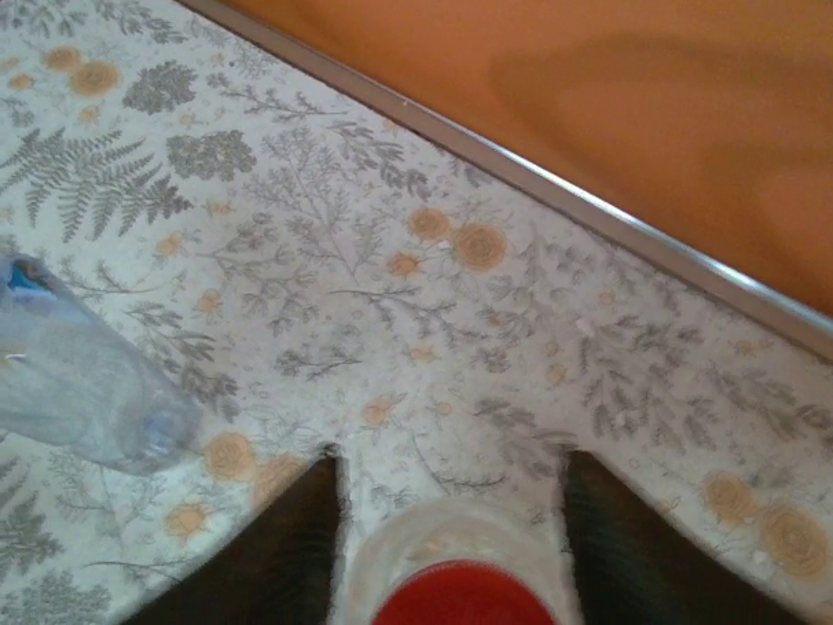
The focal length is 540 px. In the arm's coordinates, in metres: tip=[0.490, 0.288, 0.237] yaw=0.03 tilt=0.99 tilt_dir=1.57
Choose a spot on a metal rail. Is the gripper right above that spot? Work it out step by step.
Metal rail: pixel (619, 227)
Going straight down, the gripper lands at: (429, 563)
Error right in the picture: about 0.141 m
Error up in the picture: about 0.228 m
Picture right, in the arm's axes = (cos(yaw), sin(yaw)) = (cos(0.03), sin(0.03)) = (1.000, 0.030)
Picture up, in the arm's axes = (-sin(yaw), cos(yaw)) = (-0.030, 1.000)
Move = error right * picture right + error up * picture up = 0.141 * (1.000, 0.030) + 0.228 * (-0.030, 1.000) = (0.134, 0.232) m
Target = tip + move = (0.490, 0.288) + (0.134, 0.232) = (0.624, 0.520) m
Length of the move = sqrt(0.134^2 + 0.232^2) = 0.268 m
Lined up (within 0.02 m)? 0.268 >= 0.02, so no
